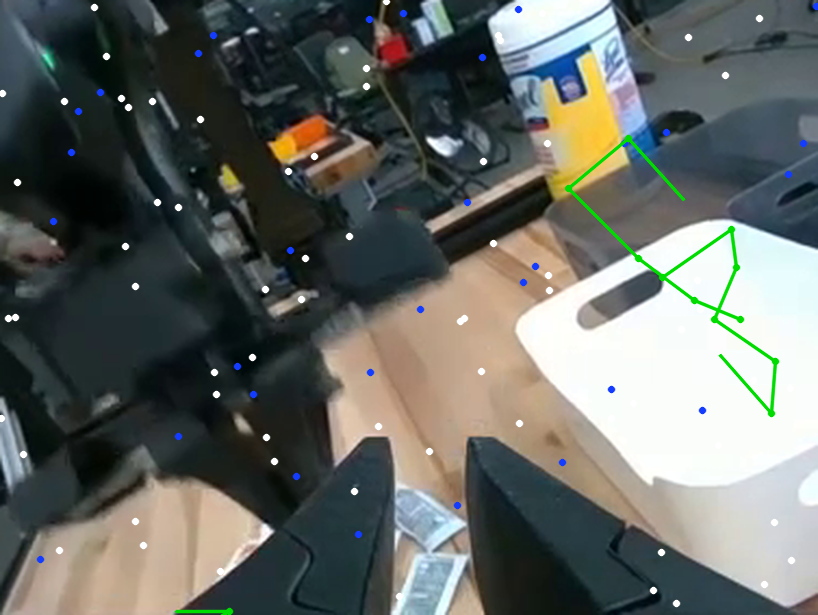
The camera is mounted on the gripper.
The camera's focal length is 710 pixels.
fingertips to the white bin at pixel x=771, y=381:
34.8 cm
